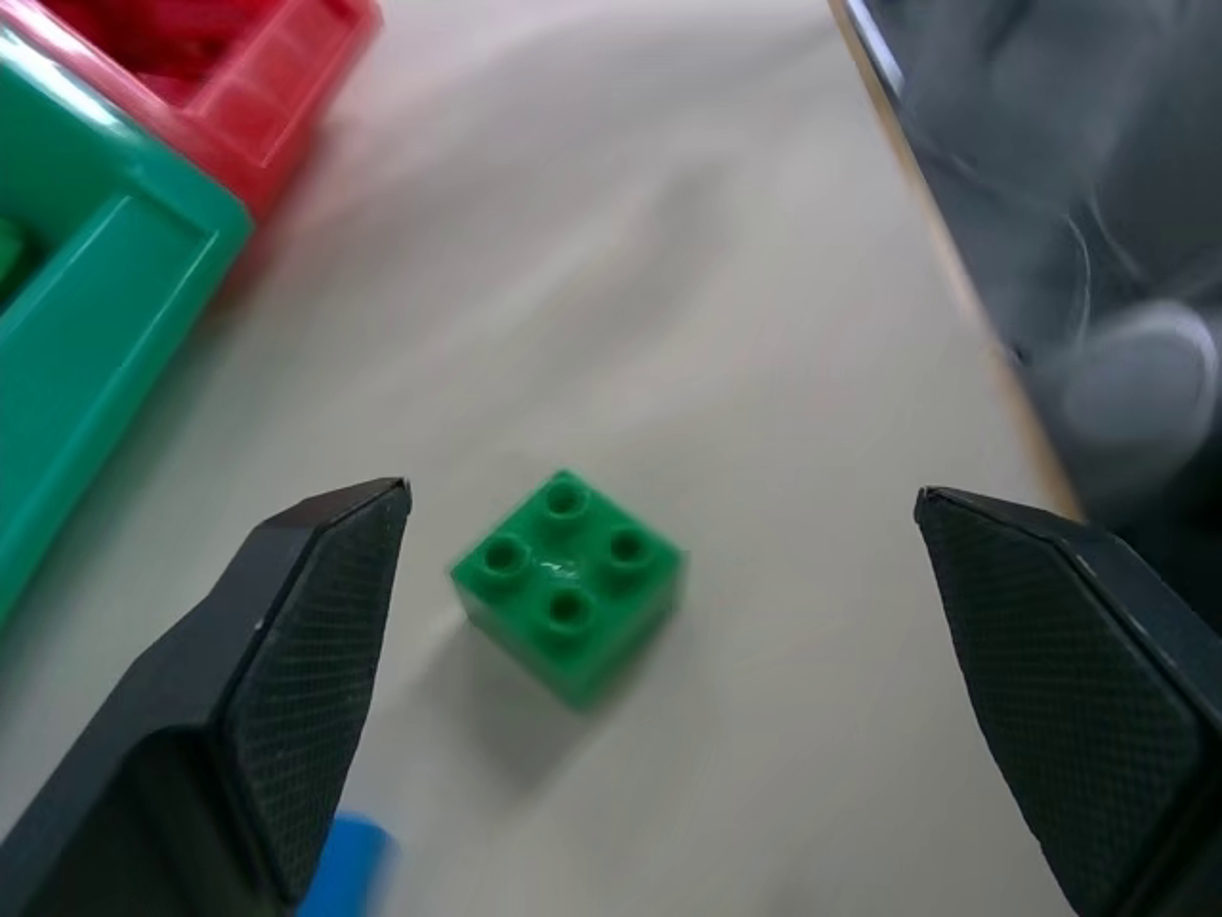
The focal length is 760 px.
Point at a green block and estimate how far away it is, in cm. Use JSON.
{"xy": [568, 583], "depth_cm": 13.9}
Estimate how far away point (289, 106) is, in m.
0.230
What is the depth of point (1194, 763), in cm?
5.6
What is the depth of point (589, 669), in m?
0.133
